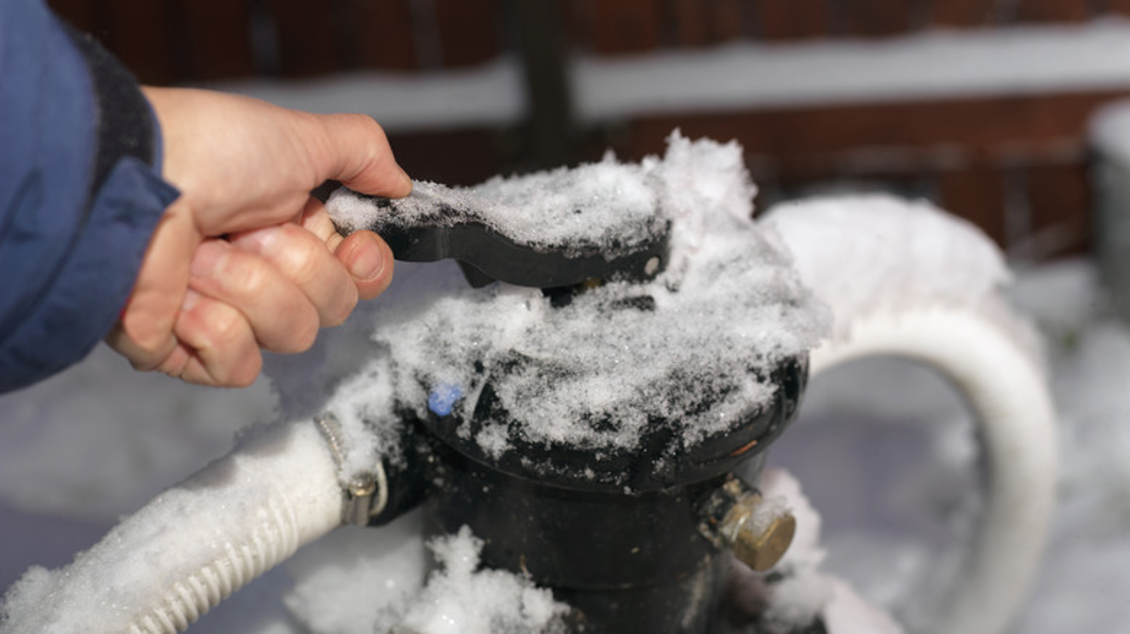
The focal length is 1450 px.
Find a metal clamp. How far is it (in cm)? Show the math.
Location: (361, 484)
Opposite edges: (323, 413), (374, 516)
Apparent size = √((374 - 323)² + (516 - 413)²) = 115 px
Real size ≈ 4.0 cm
Distance from the camera = focal length × real size / apparent size = 1450 × 4.0 / 115 = 50.4 cm
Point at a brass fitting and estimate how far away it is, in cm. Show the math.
Location: (748, 524)
Opposite edges: (710, 498), (785, 550)
Apparent size = √((785 - 710)² + (550 - 498)²) = 91 px
Real size ≈ 3.2 cm
Distance from the camera = focal length × real size / apparent size = 1450 × 3.2 / 91 = 51.0 cm
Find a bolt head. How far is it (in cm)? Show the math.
Location: (761, 536)
Opposite edges: (727, 518), (787, 549)
Apparent size = √((787 - 727)² + (549 - 518)²) = 68 px
Real size ≈ 2.3 cm
Distance from the camera = focal length × real size / apparent size = 1450 × 2.3 / 68 = 49.0 cm
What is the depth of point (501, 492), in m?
0.504
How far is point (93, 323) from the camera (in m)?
0.405
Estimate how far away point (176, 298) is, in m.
0.423
